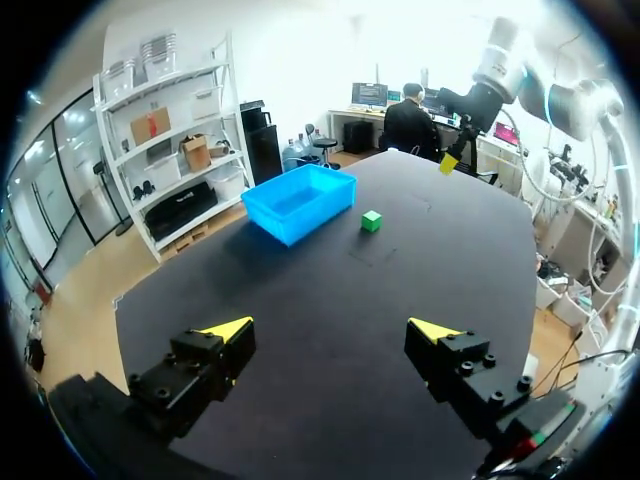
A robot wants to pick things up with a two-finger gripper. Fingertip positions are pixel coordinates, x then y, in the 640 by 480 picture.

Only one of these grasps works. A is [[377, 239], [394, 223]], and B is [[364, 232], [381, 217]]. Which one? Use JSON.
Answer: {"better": "B", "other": "misses"}

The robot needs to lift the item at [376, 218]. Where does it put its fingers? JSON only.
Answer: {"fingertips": [[364, 233], [383, 218]]}

